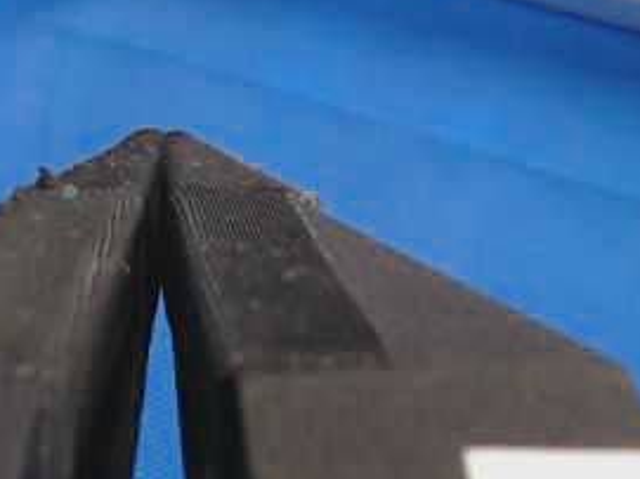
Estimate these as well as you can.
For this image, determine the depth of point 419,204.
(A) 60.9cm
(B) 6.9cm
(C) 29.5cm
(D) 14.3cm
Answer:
C
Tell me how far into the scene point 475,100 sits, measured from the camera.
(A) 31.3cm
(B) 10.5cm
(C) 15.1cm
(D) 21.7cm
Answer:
A
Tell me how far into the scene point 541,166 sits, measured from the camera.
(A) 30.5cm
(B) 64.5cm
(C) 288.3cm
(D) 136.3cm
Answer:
A
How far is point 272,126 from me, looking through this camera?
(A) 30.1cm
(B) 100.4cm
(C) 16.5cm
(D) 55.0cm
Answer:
A
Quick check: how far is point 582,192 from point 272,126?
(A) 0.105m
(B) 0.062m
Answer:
B
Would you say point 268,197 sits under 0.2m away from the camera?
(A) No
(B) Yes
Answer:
B
